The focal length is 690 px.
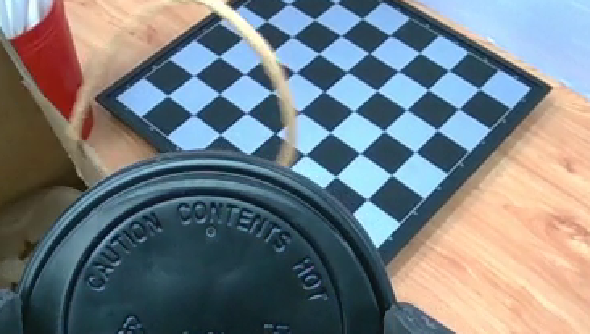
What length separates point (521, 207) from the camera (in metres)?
0.645

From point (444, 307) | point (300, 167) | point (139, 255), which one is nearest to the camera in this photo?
point (139, 255)

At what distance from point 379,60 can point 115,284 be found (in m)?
0.606

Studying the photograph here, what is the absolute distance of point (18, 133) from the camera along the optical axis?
1.020 feet

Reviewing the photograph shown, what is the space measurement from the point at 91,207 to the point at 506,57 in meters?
0.686

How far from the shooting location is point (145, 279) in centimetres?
13.9

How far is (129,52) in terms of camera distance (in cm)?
72.9

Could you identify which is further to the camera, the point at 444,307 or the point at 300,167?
the point at 300,167

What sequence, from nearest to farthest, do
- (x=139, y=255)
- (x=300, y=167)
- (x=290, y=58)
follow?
(x=139, y=255)
(x=300, y=167)
(x=290, y=58)

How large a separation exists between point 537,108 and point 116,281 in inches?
25.43

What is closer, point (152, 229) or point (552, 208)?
point (152, 229)

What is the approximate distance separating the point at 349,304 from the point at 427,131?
0.541 metres

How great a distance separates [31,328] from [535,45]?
68.8cm

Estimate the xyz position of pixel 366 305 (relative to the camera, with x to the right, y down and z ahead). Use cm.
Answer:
(1.4, 2.9, 14.2)

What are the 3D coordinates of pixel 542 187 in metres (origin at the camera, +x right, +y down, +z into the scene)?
(0.226, 0.021, 0.660)

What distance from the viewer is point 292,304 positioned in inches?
5.56

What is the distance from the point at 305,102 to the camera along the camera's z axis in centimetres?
67.8

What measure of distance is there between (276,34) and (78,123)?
0.743 feet

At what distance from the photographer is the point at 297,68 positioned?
2.313 feet

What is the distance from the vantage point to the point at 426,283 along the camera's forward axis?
0.593 metres

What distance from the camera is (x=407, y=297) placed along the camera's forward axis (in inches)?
22.97

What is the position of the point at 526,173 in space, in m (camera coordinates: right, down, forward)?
(0.214, 0.007, 0.669)
